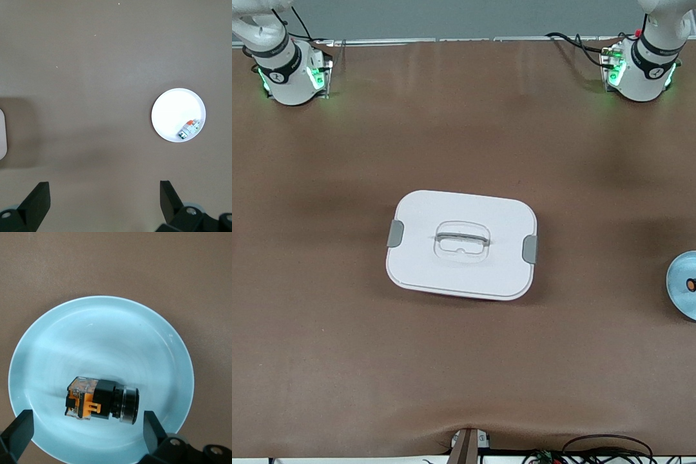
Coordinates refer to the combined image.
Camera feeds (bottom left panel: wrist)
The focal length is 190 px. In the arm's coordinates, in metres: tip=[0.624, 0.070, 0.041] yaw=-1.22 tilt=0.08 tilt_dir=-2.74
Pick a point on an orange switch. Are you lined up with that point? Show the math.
Orange switch: at (102, 399)
Going straight down, the gripper lands at: (88, 415)
Offset right in the image ≈ 0.013 m
Offset up in the image ≈ 0.016 m
Image right, in the arm's axes = (cos(yaw), sin(yaw)) = (cos(-1.22), sin(-1.22)) = (0.344, -0.939)
Image up, in the arm's axes = (-sin(yaw), cos(yaw)) = (0.939, 0.344)
Move = offset right * image right + offset up * image up = 0.013 * (0.344, -0.939) + 0.016 * (0.939, 0.344) = (0.019, -0.007) m
Target = tip + move = (0.624, 0.070) + (0.019, -0.007) = (0.643, 0.063) m
Distance to move = sqrt(0.019^2 + (-0.007)^2) = 0.02025 m
Lined up (within 0.02 m)? 0.02025 >= 0.02, so no
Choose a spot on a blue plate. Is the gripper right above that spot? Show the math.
Blue plate: at (89, 323)
Going straight down, the gripper lands at: (88, 415)
Offset right in the image ≈ 0.003 m
Offset up in the image ≈ 0.083 m
Image right, in the arm's axes = (cos(yaw), sin(yaw)) = (cos(-1.22), sin(-1.22)) = (0.344, -0.939)
Image up, in the arm's axes = (-sin(yaw), cos(yaw)) = (0.939, 0.344)
Move = offset right * image right + offset up * image up = 0.003 * (0.344, -0.939) + 0.083 * (0.939, 0.344) = (0.079, 0.026) m
Target = tip + move = (0.624, 0.070) + (0.079, 0.026) = (0.703, 0.096) m
Distance to move = sqrt(0.079^2 + 0.026^2) = 0.083 m
Lined up (within 0.02 m)? 0.083 >= 0.02, so no
